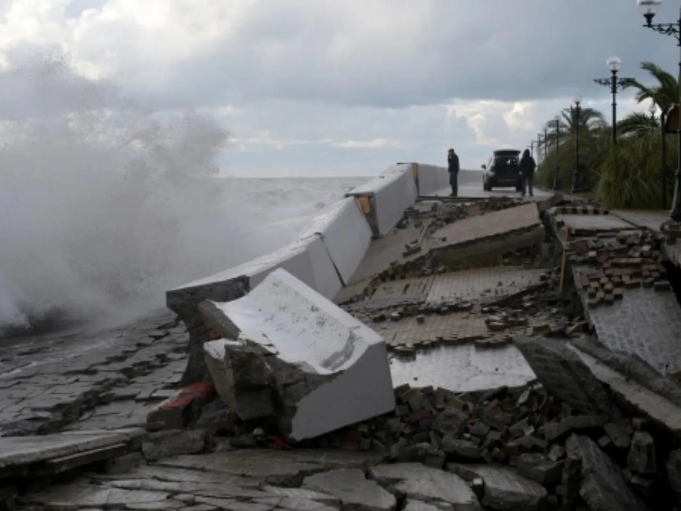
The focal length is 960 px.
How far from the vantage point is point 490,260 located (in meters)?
14.6

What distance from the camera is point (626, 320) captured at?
27.7ft

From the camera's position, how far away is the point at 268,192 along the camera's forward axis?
60551mm

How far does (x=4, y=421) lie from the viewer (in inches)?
326

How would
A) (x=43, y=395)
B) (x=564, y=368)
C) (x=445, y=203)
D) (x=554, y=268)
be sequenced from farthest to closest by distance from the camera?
(x=445, y=203) > (x=554, y=268) > (x=43, y=395) > (x=564, y=368)

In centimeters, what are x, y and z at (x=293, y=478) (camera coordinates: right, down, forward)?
(-29, 138, 594)

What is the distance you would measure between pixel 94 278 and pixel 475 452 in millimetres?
13505

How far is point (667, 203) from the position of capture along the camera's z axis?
17.0 metres

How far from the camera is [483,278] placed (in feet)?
44.0

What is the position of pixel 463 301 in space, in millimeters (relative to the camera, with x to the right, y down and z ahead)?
(1472, 553, 11443)

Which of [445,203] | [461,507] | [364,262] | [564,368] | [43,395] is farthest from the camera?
[445,203]

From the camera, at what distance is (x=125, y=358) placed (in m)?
11.0

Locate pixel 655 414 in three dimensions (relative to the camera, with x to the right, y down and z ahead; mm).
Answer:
(2027, 1025, 6106)

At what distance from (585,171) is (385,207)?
18.5 metres

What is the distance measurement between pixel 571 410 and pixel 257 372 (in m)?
2.17

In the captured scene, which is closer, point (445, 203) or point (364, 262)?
point (364, 262)

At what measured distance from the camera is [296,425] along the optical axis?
647cm

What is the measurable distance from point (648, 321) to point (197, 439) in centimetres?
411

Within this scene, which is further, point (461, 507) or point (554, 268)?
point (554, 268)

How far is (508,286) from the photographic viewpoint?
40.5 ft

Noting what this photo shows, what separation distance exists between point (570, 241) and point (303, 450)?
549 centimetres

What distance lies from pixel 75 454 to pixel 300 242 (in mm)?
7080

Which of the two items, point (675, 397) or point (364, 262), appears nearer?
point (675, 397)
